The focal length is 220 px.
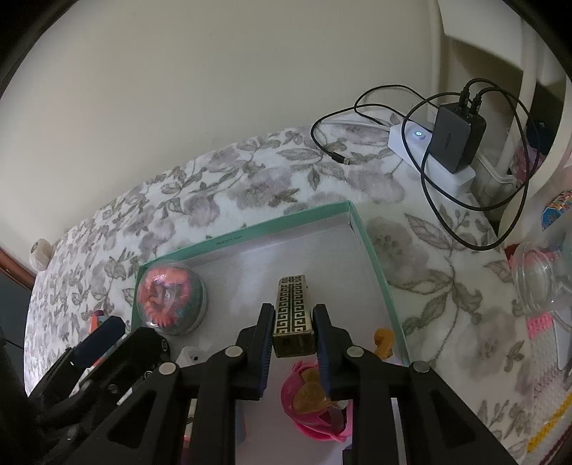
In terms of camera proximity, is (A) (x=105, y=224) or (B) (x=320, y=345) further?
(A) (x=105, y=224)

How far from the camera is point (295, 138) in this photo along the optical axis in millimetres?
300

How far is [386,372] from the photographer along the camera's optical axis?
0.233 ft

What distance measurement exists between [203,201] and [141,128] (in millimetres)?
235

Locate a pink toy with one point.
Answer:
(311, 404)

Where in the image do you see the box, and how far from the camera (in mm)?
(250, 233), 199 mm

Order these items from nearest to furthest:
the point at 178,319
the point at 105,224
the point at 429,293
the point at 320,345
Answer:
the point at 320,345
the point at 429,293
the point at 178,319
the point at 105,224

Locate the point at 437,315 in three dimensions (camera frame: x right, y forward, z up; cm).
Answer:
(12.1, 14.6, -5.2)

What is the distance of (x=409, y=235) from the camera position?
0.613ft

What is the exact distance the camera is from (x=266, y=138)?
318 mm

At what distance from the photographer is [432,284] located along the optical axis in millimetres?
159

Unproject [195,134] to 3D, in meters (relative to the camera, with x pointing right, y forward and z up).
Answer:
(-0.174, 0.337, 0.216)

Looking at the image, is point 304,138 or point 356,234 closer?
point 356,234

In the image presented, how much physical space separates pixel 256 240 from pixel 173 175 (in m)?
0.255

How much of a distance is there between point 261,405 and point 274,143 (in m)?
0.330

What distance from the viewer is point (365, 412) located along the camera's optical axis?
0.049 meters

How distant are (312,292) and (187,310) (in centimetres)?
11.5

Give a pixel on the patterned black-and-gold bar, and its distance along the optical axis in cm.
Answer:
(293, 315), 11.6 cm

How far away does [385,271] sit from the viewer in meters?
0.177

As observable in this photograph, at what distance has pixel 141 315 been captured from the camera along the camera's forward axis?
0.180 m
